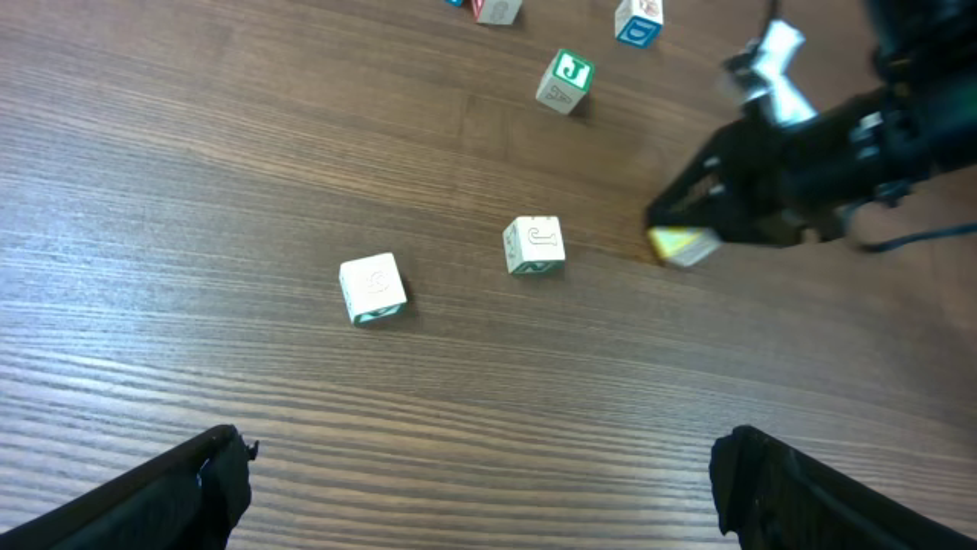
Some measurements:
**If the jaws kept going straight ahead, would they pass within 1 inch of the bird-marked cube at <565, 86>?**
No.

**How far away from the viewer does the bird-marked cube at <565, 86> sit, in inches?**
About 14.4 inches.

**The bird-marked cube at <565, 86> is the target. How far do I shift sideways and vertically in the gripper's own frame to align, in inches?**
Right 2.2 inches, then up 1.5 inches.

